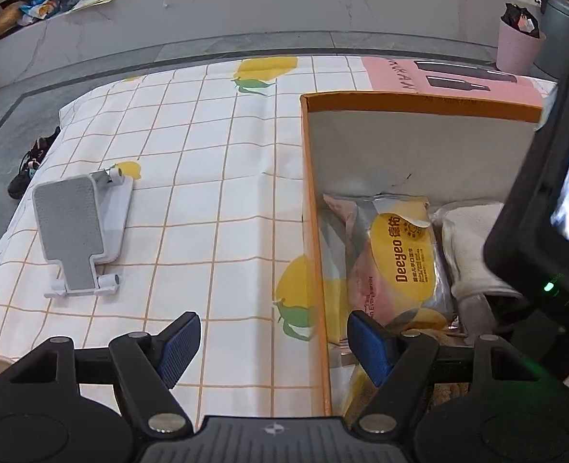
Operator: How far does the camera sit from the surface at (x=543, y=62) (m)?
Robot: It's roughly 1.255 metres from the lens.
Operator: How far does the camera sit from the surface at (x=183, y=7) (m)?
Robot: It's roughly 1.301 metres from the lens.
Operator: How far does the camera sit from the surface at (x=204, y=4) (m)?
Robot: It's roughly 1.295 metres from the lens.
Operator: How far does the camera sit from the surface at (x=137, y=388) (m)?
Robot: It's roughly 0.067 metres from the lens.
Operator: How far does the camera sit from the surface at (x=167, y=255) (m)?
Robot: It's roughly 0.275 metres from the lens.
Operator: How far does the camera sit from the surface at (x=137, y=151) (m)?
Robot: It's roughly 0.355 metres from the lens.
